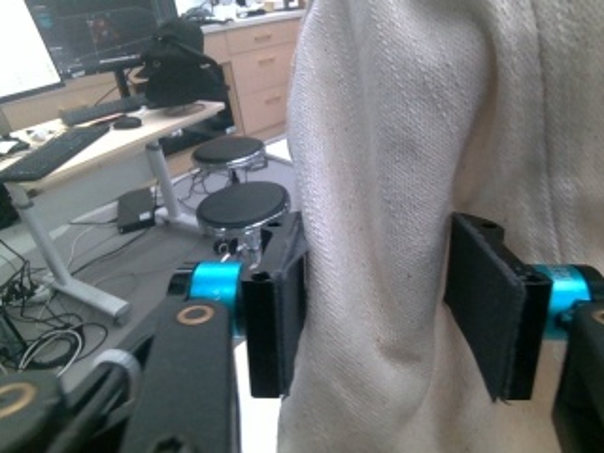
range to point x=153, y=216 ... 2.27 meters
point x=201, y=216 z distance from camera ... 1.37 meters
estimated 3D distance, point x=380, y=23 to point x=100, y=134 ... 1.59 meters
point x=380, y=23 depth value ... 0.11 meters
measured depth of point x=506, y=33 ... 0.11 meters
